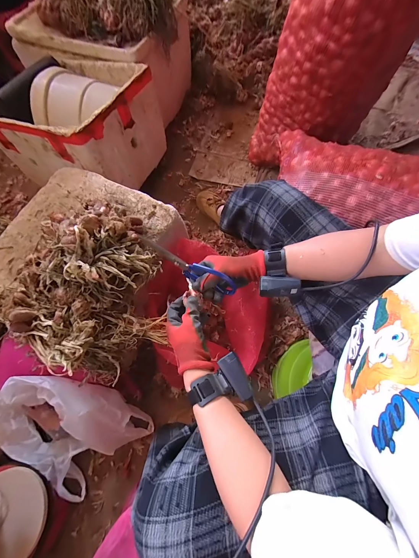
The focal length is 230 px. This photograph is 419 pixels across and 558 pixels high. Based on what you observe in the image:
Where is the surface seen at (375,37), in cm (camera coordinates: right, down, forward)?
(45.0, -65.1, 63.3)

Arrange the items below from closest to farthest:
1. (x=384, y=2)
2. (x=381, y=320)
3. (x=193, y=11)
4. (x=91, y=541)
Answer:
(x=381, y=320) < (x=384, y=2) < (x=91, y=541) < (x=193, y=11)

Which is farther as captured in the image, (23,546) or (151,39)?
(151,39)

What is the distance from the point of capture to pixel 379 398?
22.5 cm

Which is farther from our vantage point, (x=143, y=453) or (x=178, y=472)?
(x=143, y=453)

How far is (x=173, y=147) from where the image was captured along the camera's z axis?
3.904 feet

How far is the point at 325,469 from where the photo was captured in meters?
0.31

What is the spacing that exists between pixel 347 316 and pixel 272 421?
0.761 feet

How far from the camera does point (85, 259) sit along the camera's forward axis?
1.518 feet

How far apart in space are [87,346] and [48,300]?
5.23 inches

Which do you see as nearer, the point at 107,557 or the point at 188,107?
the point at 107,557

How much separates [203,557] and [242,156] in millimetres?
1326

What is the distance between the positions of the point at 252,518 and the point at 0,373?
3.042ft

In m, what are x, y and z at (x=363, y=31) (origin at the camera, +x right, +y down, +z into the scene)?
(0.406, -0.646, 0.615)

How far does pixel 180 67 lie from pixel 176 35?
129mm

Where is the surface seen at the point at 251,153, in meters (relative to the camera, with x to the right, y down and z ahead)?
(0.206, -0.610, 1.136)

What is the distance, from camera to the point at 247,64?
143.9 centimetres

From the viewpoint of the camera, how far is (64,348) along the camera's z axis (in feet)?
1.41

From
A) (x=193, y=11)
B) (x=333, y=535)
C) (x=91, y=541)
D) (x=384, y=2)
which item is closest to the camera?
(x=333, y=535)

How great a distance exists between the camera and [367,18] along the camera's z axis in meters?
0.59

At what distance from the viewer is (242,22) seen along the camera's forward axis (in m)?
1.51

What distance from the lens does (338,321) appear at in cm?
43.9

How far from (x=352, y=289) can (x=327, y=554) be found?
0.36 m
